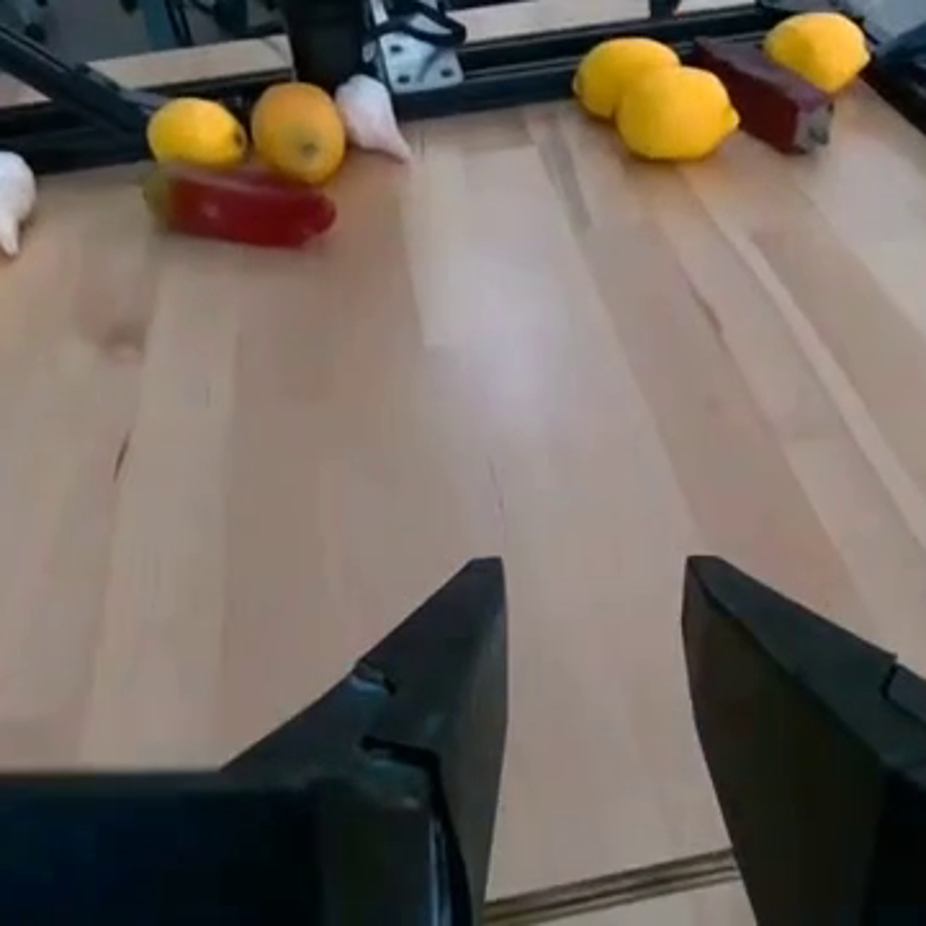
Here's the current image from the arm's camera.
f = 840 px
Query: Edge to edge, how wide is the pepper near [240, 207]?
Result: I'd estimate 43 millimeters.
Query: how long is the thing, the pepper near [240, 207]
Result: About 115 millimeters.
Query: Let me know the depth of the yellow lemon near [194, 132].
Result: Roughly 512 millimeters from the viewpoint.
